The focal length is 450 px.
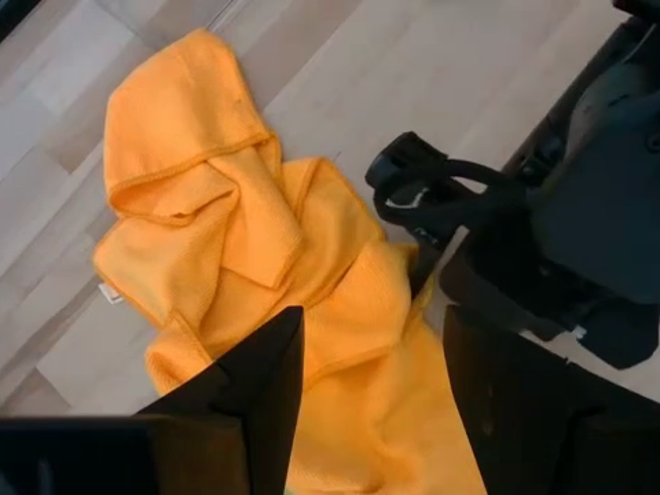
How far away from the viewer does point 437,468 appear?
27.5cm

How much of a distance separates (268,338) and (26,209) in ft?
1.274

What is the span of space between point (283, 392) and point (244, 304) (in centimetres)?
25.7

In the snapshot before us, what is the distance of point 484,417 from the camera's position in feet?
0.261

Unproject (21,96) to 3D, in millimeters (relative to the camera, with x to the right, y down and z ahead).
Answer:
(-278, -135, 396)

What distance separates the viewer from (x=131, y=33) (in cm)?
39.5

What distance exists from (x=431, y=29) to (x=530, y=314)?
26.4cm

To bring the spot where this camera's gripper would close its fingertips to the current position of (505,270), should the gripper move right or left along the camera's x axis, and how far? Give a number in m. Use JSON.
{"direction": "right", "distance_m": 0.076}

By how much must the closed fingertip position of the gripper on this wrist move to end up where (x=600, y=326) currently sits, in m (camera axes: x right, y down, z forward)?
(0.116, 0.017, 0.096)

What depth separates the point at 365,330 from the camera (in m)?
0.306

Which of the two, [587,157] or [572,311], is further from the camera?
[572,311]

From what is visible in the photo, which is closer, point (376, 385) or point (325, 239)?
point (376, 385)

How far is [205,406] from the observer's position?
0.198 ft

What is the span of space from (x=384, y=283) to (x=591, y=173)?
172mm

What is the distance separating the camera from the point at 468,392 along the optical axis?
0.285 ft

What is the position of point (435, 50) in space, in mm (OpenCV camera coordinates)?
(86, -162, 366)

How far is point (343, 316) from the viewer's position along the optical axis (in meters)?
0.315

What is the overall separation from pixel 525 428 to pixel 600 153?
114 mm

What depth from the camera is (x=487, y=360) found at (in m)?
0.078

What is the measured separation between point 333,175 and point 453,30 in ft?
0.516

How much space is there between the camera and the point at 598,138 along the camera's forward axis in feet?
0.470

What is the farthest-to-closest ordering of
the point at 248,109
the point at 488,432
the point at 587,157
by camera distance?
1. the point at 248,109
2. the point at 587,157
3. the point at 488,432

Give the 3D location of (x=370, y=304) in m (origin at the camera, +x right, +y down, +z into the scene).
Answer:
(0.028, 0.040, 0.308)

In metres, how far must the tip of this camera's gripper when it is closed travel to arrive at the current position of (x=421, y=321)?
0.219

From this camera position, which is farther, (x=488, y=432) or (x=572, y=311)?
(x=572, y=311)

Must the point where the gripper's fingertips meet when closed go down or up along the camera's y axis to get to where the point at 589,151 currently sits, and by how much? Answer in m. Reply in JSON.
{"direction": "up", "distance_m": 0.052}

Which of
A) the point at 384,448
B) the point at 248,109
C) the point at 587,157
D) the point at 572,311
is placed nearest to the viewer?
the point at 587,157
